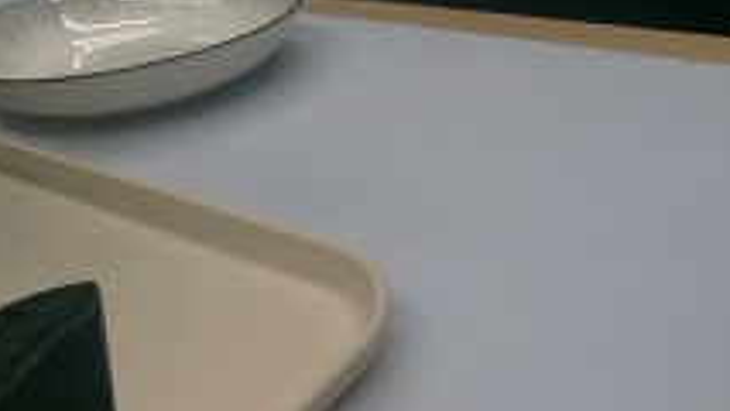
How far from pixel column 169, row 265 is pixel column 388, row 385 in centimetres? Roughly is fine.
9 centimetres
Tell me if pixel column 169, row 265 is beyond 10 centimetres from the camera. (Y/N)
Y
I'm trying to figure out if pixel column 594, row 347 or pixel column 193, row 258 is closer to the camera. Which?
pixel column 594, row 347
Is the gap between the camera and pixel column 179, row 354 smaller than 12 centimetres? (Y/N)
N
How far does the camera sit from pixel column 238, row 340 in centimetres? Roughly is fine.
20 centimetres
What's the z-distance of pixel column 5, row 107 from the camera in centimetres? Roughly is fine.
34 centimetres
